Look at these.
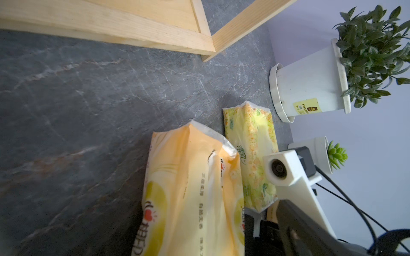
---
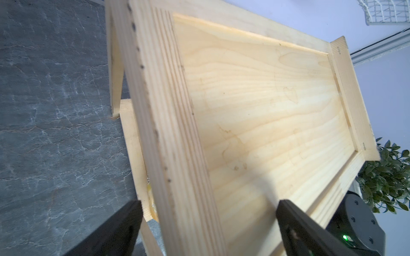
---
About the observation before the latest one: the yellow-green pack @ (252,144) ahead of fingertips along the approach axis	8.7 centimeters
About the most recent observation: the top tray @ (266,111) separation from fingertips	7.7 centimeters
